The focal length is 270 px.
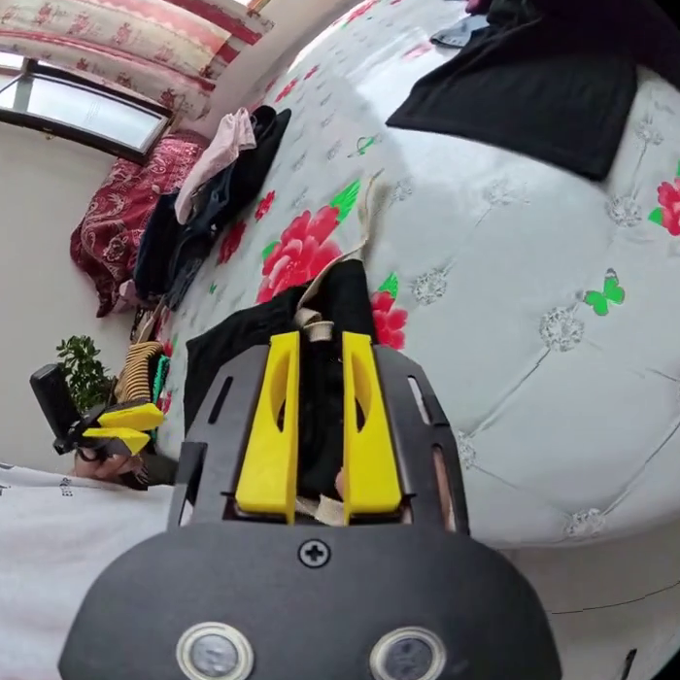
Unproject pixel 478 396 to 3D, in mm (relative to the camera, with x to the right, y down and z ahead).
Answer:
(114, 46, 207)

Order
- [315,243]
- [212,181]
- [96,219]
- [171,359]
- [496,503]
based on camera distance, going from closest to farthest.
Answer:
[496,503] < [315,243] < [212,181] < [171,359] < [96,219]

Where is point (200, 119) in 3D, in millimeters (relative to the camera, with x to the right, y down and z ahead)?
(-935, -1573, 1395)

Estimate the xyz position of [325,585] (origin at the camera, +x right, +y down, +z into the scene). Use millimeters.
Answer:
(-1, 46, 39)

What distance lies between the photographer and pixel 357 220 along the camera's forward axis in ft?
1.199

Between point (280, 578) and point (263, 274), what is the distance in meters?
0.532

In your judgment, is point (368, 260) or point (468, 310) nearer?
point (468, 310)

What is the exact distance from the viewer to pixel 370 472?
68 millimetres

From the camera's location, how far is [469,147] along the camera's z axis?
10.40 inches

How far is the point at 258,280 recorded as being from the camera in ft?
1.731

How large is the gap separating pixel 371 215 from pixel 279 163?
1.578 feet

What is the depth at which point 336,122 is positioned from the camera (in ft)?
1.627

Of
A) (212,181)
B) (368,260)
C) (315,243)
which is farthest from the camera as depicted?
(212,181)

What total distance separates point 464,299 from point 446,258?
0.050 meters

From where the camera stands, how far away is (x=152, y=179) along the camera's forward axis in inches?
51.60

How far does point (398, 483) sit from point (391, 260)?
10.90 inches

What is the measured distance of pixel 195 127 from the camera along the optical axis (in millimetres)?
1444

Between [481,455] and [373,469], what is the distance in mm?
171

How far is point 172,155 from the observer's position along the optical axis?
1408 mm

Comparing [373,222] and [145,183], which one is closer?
[373,222]

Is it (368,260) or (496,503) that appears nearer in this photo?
(496,503)

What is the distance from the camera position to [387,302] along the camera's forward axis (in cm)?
29.7

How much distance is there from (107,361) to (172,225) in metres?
1.160
